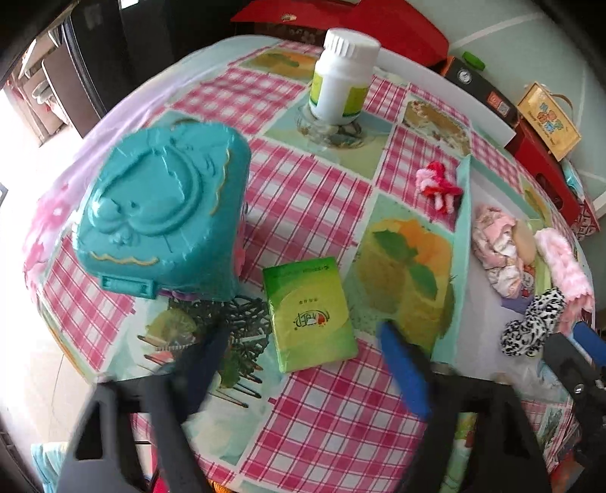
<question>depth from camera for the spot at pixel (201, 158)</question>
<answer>3.2 inches</answer>
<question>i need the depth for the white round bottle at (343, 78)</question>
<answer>6.3 inches</answer>
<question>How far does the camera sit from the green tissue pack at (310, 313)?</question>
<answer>5.1 inches</answer>
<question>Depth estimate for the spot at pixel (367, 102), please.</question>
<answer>9.6 inches</answer>
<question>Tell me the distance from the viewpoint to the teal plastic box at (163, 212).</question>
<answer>2.8 inches</answer>
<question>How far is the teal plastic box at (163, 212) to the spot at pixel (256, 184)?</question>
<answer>4.7 inches</answer>
